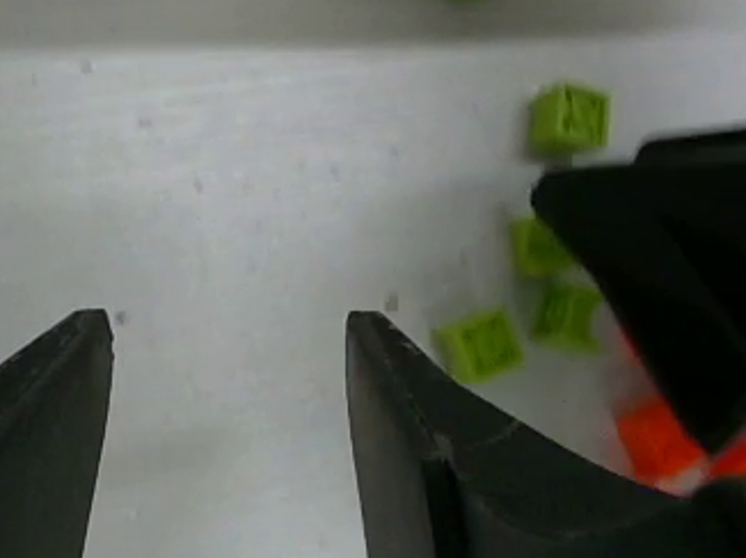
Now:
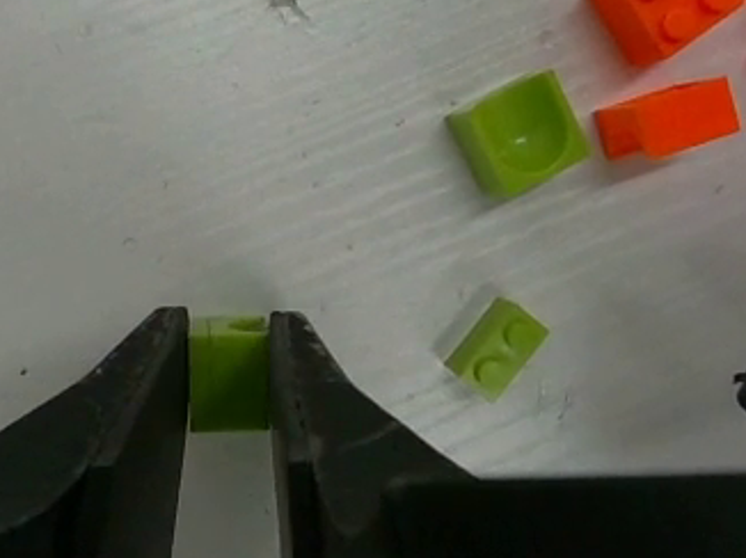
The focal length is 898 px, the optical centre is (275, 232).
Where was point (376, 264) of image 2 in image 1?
out of view
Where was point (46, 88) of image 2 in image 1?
[292, 425]
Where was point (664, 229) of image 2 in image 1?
out of view
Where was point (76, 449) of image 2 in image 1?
on the gripper
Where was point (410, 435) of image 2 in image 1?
on the gripper
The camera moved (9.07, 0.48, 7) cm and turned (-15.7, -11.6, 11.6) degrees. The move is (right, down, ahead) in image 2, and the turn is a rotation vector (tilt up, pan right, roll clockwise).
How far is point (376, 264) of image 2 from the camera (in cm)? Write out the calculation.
Same point in image 1: out of view, so can't triangulate
Estimated depth ≈ 15.6 cm
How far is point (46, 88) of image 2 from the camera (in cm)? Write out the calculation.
Same point in image 1: (292, 425)
Lens distortion: small
Corrected for the turn = (292, 425) rotated by (15.7, 11.6, -11.6) degrees = (489, 153)
Shift in x = 489 - 46 = 443 px
Pixels from centre = 489 - 275 = 214 px
Depth = (focal length × move right - pixels from centre × move ahead) / shift = (898 × 9.07 - 214 × 7) / 443 = (8144.86 - 1498) / 443 = 6646.86 / 443 = 15.0 cm
